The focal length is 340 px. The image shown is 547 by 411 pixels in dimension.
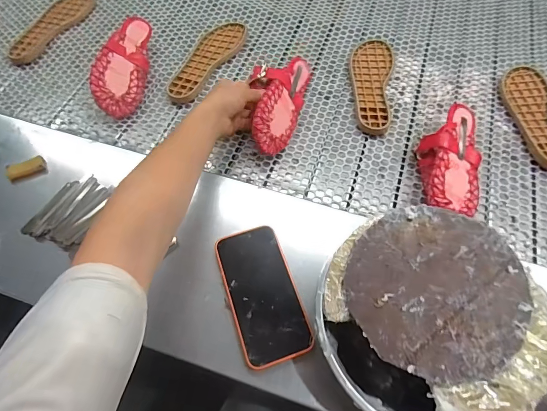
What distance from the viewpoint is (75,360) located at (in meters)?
0.205

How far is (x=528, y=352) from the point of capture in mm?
329

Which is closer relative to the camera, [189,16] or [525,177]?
[525,177]

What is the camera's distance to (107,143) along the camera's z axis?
21.72 inches

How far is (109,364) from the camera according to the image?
22.1cm

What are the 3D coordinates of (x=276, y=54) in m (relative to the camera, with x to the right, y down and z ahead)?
(0.006, -0.289, 0.653)

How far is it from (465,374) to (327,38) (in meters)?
0.602

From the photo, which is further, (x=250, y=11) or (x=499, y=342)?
(x=250, y=11)

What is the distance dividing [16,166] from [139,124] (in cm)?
18.5

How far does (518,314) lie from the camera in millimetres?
345

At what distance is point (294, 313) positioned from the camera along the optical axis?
1.304 ft

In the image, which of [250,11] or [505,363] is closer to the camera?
[505,363]

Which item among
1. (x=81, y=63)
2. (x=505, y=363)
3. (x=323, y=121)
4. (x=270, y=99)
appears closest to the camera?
(x=505, y=363)

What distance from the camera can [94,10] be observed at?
2.311ft

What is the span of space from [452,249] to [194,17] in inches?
25.57

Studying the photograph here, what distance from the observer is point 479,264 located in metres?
0.368

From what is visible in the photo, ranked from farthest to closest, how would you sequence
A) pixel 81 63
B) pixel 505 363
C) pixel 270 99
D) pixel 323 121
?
pixel 81 63, pixel 323 121, pixel 270 99, pixel 505 363

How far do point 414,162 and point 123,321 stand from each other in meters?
0.468

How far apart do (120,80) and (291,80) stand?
0.285 meters

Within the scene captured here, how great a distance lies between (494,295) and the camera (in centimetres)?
35.4

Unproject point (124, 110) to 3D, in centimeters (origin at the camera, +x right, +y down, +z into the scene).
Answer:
(-24.9, -15.8, 57.0)

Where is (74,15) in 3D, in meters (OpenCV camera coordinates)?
(-0.404, -0.385, 0.693)

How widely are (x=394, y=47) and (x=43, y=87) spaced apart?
2.140ft
